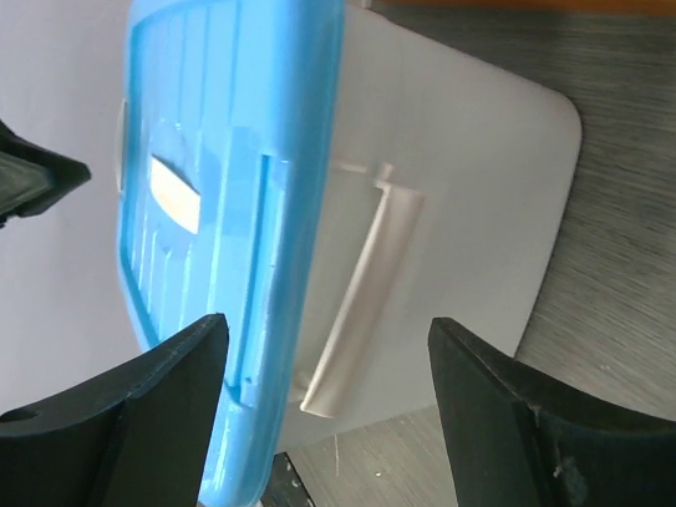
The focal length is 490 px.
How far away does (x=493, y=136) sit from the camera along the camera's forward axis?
0.215m

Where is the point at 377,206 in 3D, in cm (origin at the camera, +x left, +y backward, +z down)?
(-1.5, -18.7, -1.8)

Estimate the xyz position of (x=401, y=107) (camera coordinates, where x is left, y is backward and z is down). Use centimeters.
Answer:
(-2.3, -18.2, -5.4)

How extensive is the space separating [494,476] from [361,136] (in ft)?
0.392

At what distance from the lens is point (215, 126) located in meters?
0.213

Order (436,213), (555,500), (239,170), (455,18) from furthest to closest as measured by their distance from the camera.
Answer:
(455,18) → (436,213) → (239,170) → (555,500)

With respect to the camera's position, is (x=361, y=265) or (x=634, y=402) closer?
(x=361, y=265)

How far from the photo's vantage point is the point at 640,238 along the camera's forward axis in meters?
0.233

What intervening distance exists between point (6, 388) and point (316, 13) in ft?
2.999

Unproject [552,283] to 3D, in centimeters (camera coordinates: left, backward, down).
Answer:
(-12.0, -27.3, 1.7)

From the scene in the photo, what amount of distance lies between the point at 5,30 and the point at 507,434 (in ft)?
2.537

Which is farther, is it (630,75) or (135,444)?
(630,75)

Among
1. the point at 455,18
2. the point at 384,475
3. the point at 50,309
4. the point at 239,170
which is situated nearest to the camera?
the point at 239,170

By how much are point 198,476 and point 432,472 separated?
279mm

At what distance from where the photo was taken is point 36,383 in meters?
0.831

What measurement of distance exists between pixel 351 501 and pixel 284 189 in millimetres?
388

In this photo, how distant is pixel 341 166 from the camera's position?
0.171 m

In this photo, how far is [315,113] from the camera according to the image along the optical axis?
15.0cm

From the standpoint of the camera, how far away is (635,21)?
0.237 m

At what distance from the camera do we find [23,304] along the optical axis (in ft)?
2.519

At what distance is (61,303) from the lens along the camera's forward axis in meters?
0.798

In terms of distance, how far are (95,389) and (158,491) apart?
24 millimetres
